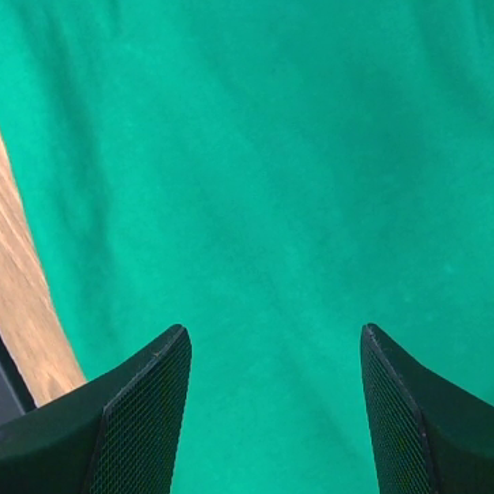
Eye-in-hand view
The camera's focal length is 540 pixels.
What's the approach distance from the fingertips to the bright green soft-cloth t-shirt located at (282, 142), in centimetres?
11.2 centimetres
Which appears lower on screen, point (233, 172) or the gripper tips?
the gripper tips
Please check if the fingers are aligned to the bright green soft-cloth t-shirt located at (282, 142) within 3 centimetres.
yep
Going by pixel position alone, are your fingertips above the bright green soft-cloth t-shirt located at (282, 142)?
nope
